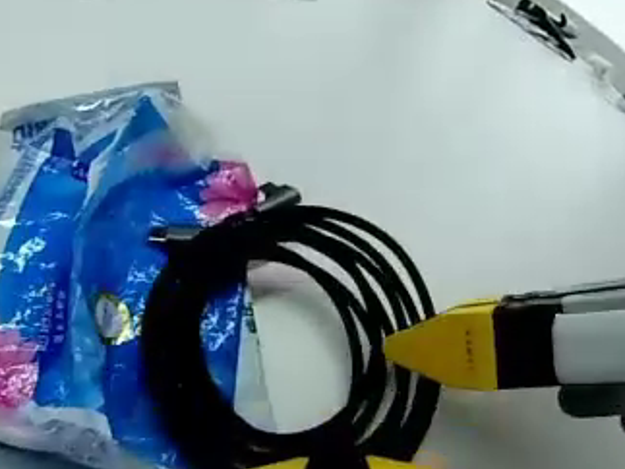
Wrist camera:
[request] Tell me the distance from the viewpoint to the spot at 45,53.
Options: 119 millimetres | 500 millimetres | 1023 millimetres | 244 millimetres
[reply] 244 millimetres
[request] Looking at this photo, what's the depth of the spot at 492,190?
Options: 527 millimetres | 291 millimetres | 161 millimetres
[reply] 291 millimetres
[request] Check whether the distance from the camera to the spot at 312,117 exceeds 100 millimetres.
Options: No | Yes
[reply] Yes
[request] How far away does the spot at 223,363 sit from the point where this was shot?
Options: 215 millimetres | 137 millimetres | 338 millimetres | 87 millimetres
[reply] 137 millimetres
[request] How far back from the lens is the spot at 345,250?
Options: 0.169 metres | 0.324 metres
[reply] 0.169 metres
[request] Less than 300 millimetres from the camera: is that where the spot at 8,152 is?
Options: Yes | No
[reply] Yes
